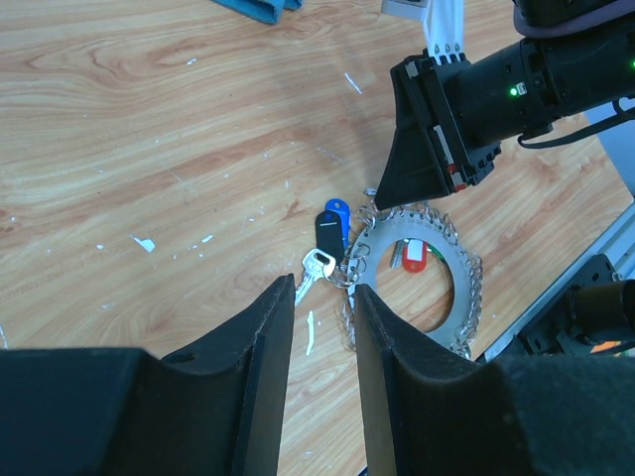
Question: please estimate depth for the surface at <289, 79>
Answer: approximately 35.6 centimetres

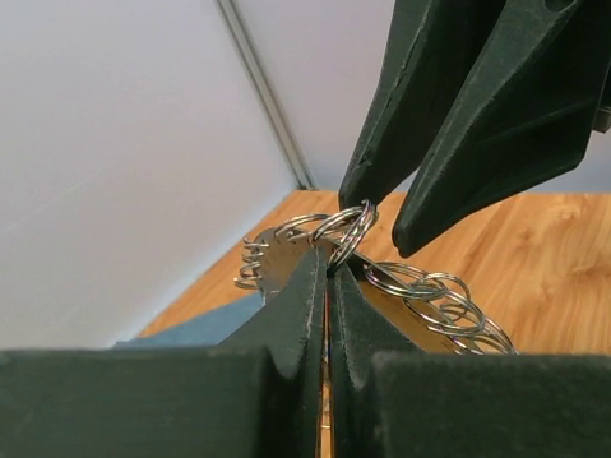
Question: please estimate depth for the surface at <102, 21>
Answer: approximately 74.7 centimetres

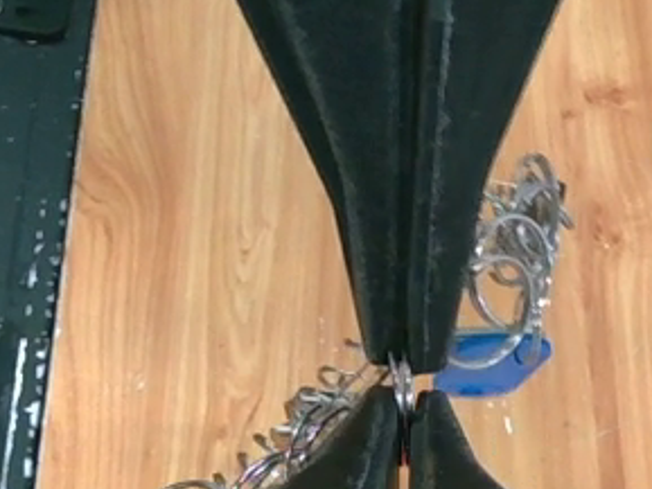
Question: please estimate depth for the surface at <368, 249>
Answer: approximately 12.4 centimetres

